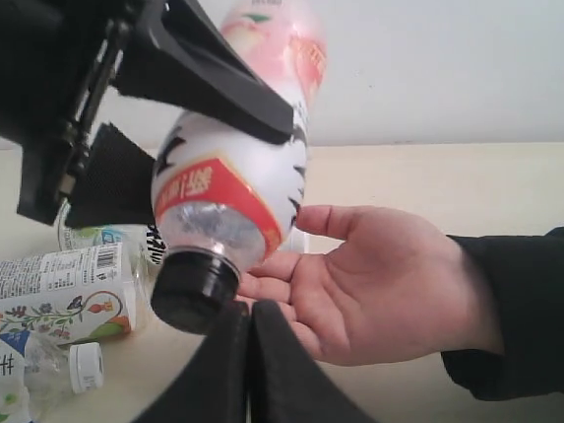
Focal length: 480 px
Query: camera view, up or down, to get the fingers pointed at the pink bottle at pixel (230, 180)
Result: Up
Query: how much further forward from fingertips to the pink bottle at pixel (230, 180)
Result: 5.0cm
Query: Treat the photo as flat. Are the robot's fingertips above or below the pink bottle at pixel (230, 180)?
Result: Below
